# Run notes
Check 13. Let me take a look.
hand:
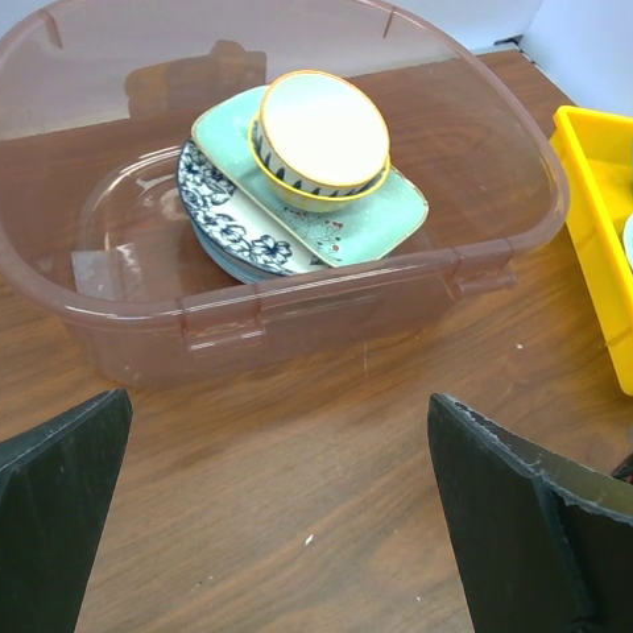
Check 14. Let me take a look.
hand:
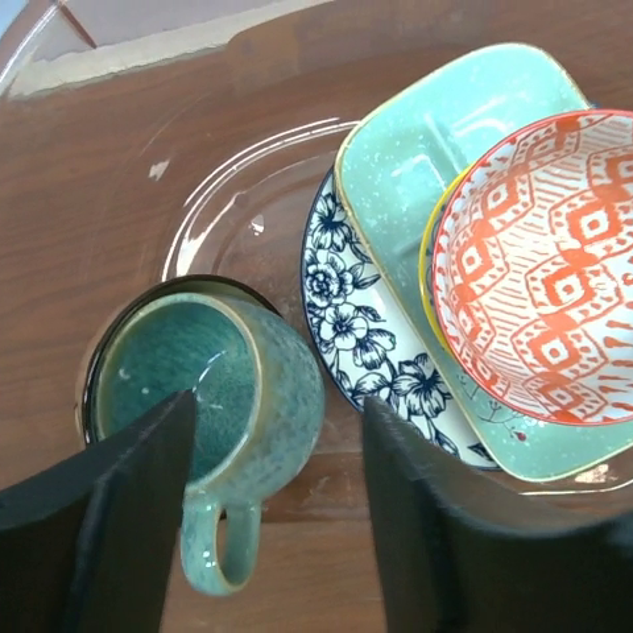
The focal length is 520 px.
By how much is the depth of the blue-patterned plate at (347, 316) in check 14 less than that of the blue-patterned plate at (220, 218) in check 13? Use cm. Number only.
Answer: 15.6
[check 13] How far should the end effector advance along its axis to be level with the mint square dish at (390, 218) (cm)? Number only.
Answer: 30.1
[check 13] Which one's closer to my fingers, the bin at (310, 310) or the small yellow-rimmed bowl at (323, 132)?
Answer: bin
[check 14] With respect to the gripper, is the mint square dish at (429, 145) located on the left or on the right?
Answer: right
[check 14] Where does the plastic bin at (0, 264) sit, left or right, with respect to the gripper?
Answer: left
